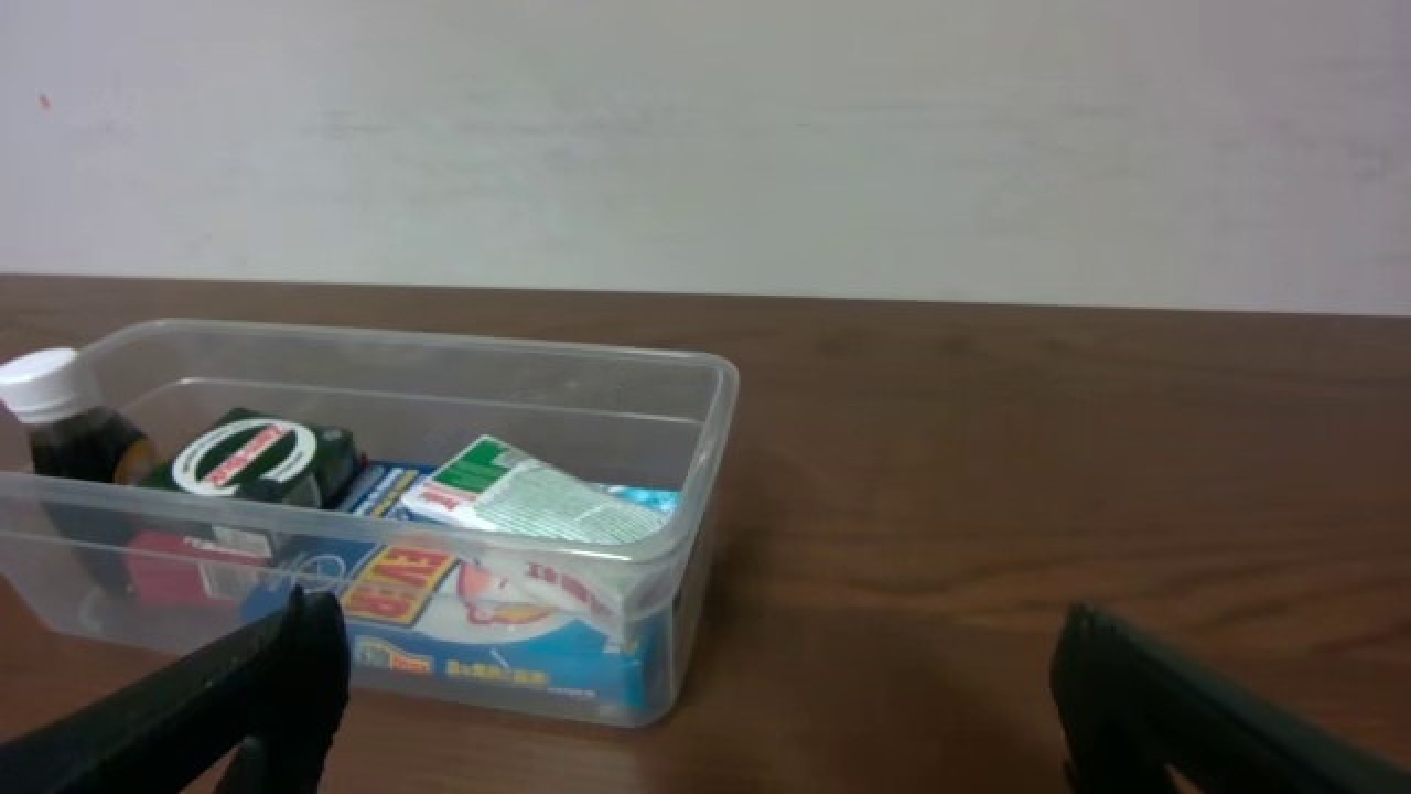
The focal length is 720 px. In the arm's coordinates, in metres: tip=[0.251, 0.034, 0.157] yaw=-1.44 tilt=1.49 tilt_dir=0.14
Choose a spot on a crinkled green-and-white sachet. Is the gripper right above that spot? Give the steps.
Crinkled green-and-white sachet: pixel (541, 490)
Where the gripper would land: below the picture
Error right in the picture ≈ -0.074 m
Error up in the picture ≈ 0.173 m
Picture right, in the arm's axes = (cos(yaw), sin(yaw)) = (cos(-1.44), sin(-1.44)) = (0.130, -0.991)
Picture up, in the arm's axes = (-sin(yaw), cos(yaw)) = (0.991, 0.130)
Move = error right × picture right + error up × picture up = -0.074 × (0.130, -0.991) + 0.173 × (0.991, 0.130) = (0.162, 0.096) m
Target = tip + move = (0.251, 0.034) + (0.162, 0.096) = (0.413, 0.130) m
Length of the move = √(0.162² + 0.096²) = 0.188 m
Lined up (within 0.02 m)? 0.188 ≥ 0.02, so no
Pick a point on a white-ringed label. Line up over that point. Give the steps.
White-ringed label: pixel (245, 455)
Where the gripper would land: below the picture
Error right in the picture ≈ -0.207 m
Error up in the picture ≈ 0.192 m
Picture right, in the arm's axes = (cos(yaw), sin(yaw)) = (cos(-1.44), sin(-1.44)) = (0.130, -0.991)
Picture up, in the arm's axes = (-sin(yaw), cos(yaw)) = (0.991, 0.130)
Move = error right × picture right + error up × picture up = -0.207 × (0.130, -0.991) + 0.192 × (0.991, 0.130) = (0.163, 0.230) m
Target = tip + move = (0.251, 0.034) + (0.163, 0.230) = (0.414, 0.264) m
Length of the move = √(0.163² + 0.230²) = 0.282 m
Lined up before the move (within 0.02 m)? 0.282 ≥ 0.02, so no
